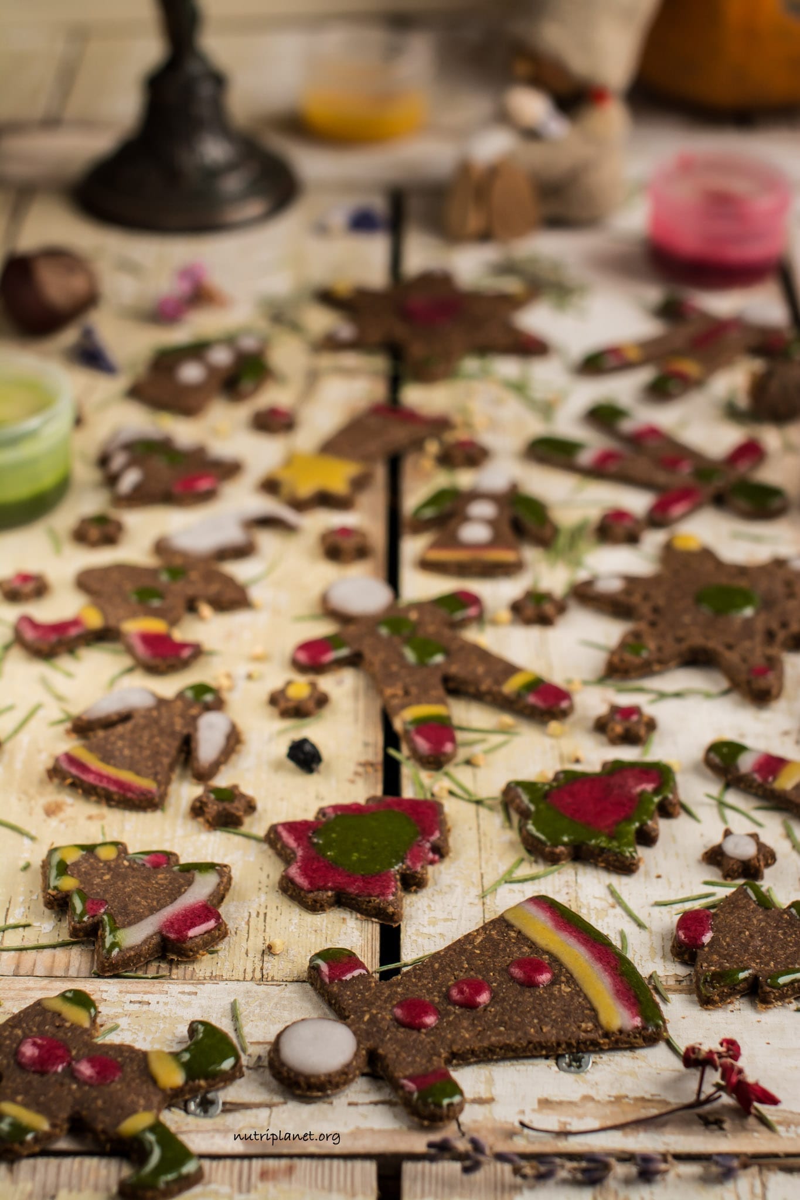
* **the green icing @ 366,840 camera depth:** 56 centimetres
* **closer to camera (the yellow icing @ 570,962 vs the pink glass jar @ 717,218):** the yellow icing
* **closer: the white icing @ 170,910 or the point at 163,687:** the white icing @ 170,910
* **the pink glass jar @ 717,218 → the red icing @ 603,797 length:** 33 centimetres
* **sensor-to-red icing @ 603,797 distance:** 58 centimetres
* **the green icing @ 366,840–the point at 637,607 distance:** 14 centimetres
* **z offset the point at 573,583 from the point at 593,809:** 10 centimetres
